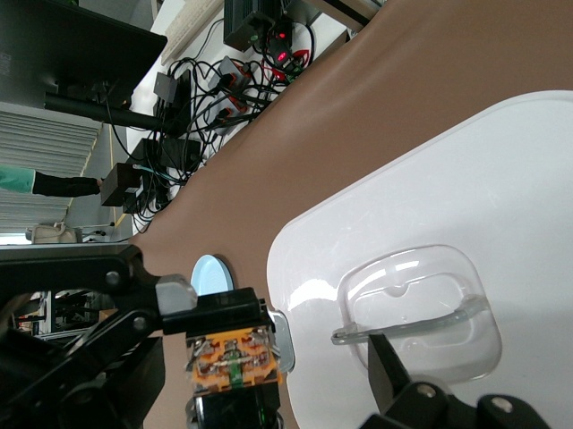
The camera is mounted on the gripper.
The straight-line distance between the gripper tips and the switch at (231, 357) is 57 mm.
